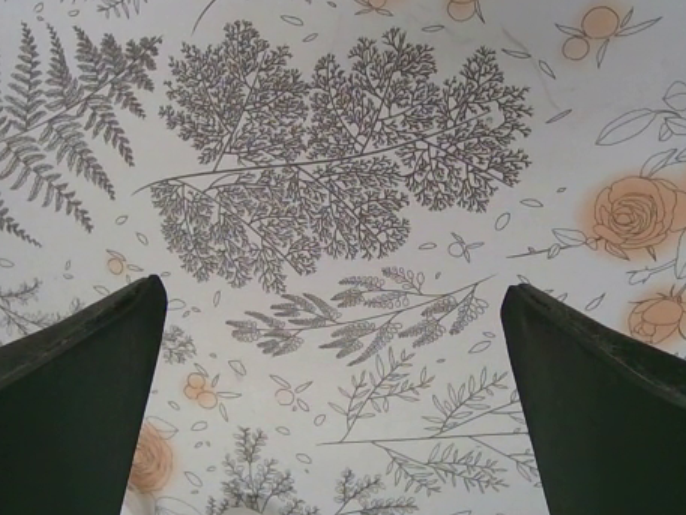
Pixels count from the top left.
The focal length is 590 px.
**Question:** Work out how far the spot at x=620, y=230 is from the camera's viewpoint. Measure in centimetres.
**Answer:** 21.0 centimetres

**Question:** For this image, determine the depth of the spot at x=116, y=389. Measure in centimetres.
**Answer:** 11.9 centimetres

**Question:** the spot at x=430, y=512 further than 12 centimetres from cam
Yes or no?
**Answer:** yes

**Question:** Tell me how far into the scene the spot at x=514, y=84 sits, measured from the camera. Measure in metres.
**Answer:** 0.206 metres

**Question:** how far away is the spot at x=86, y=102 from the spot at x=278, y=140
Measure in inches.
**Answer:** 3.4 inches

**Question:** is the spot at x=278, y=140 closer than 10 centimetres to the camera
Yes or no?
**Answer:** no

